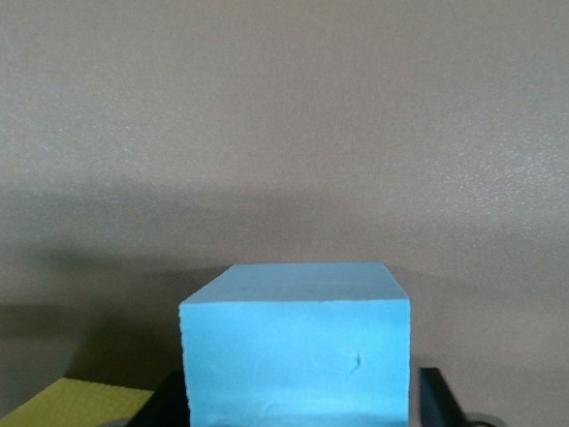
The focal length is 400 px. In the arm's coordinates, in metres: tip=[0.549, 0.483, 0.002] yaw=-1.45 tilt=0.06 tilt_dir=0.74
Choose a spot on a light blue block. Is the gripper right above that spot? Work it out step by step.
Light blue block: pixel (297, 370)
Where the gripper would land: (306, 377)
Offset right in the image ≈ 0.003 m
Offset up in the image ≈ 0.027 m
Image right, in the arm's axes = (cos(yaw), sin(yaw)) = (cos(-1.45), sin(-1.45)) = (0.121, -0.993)
Image up, in the arm's axes = (-sin(yaw), cos(yaw)) = (0.993, 0.121)
Move = offset right × image right + offset up × image up = 0.003 × (0.121, -0.993) + 0.027 × (0.993, 0.121) = (0.027, 0.000) m
Goal = tip + move = (0.549, 0.483) + (0.027, 0.000) = (0.576, 0.483) m
Distance to move = √(0.027² + 0.000²) = 0.027 m
Lined up (within 0.02 m)? 0.027 ≥ 0.02, so no
